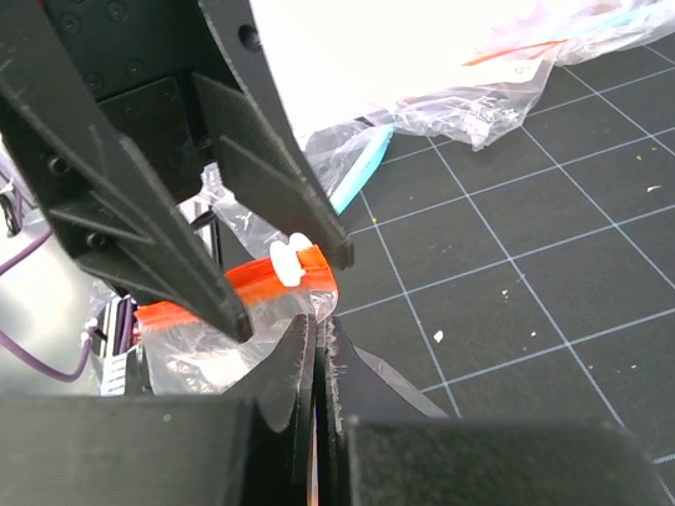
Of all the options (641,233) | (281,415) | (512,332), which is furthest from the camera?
(641,233)

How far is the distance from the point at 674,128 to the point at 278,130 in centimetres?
56.5

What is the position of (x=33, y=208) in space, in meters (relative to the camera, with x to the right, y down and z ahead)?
(-0.463, -0.068, 0.729)

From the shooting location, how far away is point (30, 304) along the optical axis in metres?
0.592

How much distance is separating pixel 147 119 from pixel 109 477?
0.540 ft

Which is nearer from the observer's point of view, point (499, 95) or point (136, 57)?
point (136, 57)

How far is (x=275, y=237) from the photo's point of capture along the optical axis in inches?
21.34

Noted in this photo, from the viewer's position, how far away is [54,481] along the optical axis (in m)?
0.030

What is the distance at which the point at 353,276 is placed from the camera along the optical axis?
1.677 ft

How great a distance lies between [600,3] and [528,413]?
0.612 meters

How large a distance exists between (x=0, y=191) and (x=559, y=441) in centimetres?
84.5

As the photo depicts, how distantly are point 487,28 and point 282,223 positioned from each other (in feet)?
2.122

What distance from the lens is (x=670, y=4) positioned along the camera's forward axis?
0.671 metres

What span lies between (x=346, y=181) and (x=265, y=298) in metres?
0.429

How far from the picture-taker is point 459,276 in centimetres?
48.1

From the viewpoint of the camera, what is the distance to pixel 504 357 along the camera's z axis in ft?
1.360

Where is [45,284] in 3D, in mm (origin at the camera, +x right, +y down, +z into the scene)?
(-375, 41, 612)

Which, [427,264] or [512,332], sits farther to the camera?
[427,264]

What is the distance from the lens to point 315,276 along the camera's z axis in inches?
5.86

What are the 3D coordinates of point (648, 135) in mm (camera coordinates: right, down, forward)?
(348, -132, 556)

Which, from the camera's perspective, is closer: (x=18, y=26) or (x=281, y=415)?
(x=281, y=415)

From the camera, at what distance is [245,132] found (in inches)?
6.54

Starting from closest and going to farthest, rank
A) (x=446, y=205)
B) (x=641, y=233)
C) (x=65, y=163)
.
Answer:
(x=65, y=163)
(x=641, y=233)
(x=446, y=205)
